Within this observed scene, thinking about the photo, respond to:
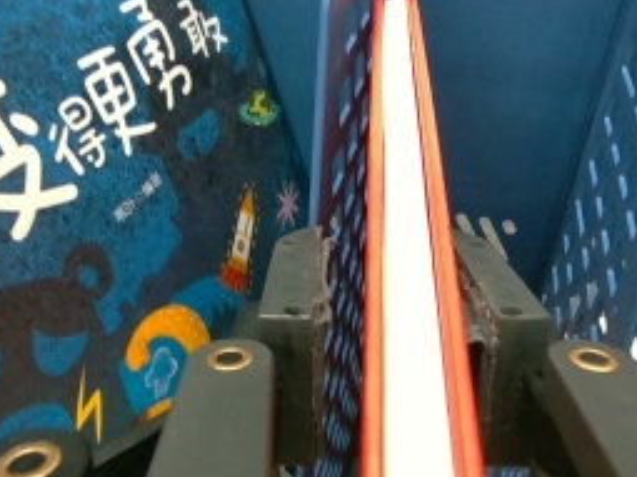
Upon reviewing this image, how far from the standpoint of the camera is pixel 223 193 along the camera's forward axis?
0.670 feet

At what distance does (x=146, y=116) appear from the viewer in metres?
0.168

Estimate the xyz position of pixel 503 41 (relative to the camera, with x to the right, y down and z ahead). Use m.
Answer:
(0.068, -0.073, 0.198)

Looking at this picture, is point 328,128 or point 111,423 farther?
point 111,423

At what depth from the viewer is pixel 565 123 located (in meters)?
0.211

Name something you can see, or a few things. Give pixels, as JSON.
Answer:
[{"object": "red book", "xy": [400, 188]}]

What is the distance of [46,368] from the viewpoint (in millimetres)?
140

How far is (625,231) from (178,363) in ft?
0.472

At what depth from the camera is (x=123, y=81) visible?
6.29 inches

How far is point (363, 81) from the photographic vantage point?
0.562ft

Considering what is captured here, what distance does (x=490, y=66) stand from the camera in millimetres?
205

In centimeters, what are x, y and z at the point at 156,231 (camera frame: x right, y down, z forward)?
(-5.1, -0.2, 17.4)

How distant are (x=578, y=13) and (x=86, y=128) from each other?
6.47 inches

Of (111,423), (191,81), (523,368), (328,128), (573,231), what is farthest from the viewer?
(573,231)

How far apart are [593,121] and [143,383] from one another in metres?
0.183

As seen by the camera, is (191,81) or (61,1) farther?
(191,81)

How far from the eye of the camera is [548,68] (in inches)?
7.84

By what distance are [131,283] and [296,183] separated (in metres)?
0.107
